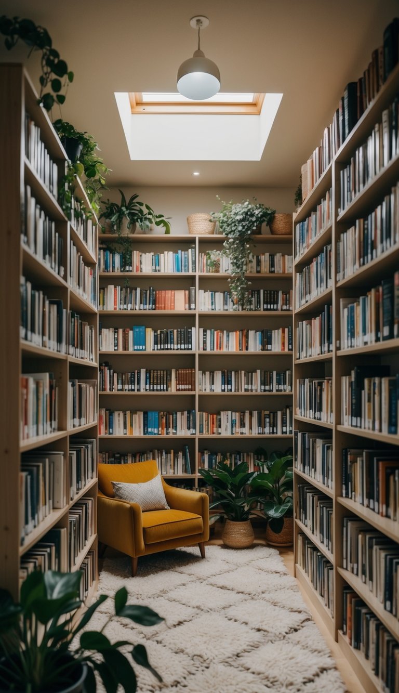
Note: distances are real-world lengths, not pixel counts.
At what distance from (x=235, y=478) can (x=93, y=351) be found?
1.63 meters

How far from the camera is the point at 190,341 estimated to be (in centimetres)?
487

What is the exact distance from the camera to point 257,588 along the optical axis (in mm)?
3555

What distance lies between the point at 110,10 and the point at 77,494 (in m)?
2.50

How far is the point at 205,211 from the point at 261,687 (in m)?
3.94

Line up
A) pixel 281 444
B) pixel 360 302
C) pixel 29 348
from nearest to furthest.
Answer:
pixel 29 348 < pixel 360 302 < pixel 281 444

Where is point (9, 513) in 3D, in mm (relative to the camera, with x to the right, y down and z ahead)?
(-654, 574, 1854)

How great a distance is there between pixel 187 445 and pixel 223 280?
5.20ft

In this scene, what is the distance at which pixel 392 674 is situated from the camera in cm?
206

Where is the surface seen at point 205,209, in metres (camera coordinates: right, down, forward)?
(0.06, -1.31, 5.16)

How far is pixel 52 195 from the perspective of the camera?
247 cm

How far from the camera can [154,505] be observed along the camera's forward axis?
4203 millimetres

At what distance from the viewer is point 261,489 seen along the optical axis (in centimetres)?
450

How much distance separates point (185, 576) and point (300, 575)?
0.80 meters

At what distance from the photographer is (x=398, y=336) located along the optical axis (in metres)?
2.03

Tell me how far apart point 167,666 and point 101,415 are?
2532 millimetres

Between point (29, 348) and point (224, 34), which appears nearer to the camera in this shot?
point (29, 348)

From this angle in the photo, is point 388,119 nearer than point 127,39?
Yes

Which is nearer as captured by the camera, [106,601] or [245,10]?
[245,10]

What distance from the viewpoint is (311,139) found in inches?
156

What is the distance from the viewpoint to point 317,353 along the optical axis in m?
3.37

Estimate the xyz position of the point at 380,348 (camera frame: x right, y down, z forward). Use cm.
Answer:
(71, 1, 211)

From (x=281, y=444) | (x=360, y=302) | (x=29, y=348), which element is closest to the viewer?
(x=29, y=348)
